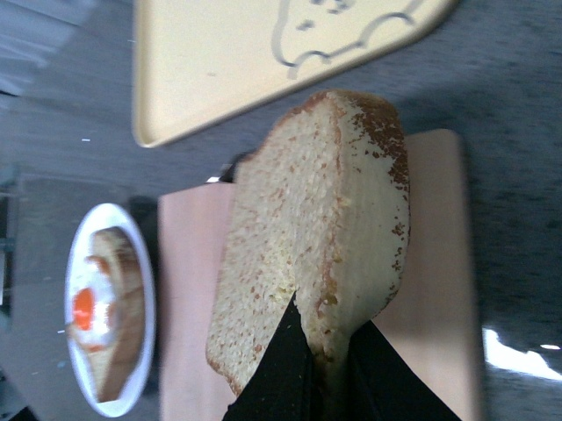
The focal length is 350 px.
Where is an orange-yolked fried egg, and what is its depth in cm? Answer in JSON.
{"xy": [94, 302], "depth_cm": 28.7}
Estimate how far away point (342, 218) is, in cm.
7.3
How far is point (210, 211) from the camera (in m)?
0.245
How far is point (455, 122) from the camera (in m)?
0.151
